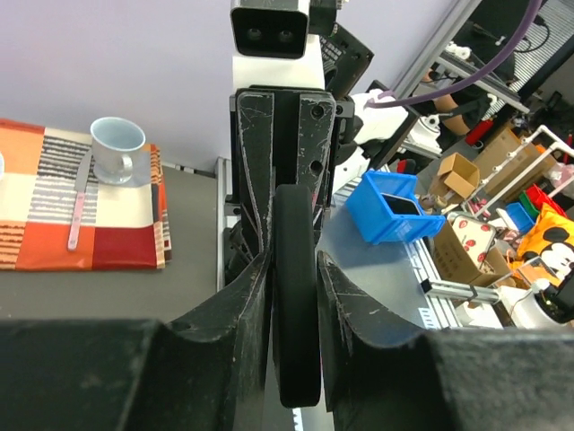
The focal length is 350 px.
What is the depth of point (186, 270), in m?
0.60
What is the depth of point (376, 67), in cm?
71.5
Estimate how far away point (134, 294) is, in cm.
53.0
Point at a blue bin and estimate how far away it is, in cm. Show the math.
Location: (523, 220)
Edge pixels: (511, 203), (529, 230)
Size in the image = √((529 - 511)² + (230 - 203)²) = 32 px
Real size ≈ 24.0 cm
Depth = focal length × real size / size in the image = 350 × 24.0 / 32 = 262.5 cm
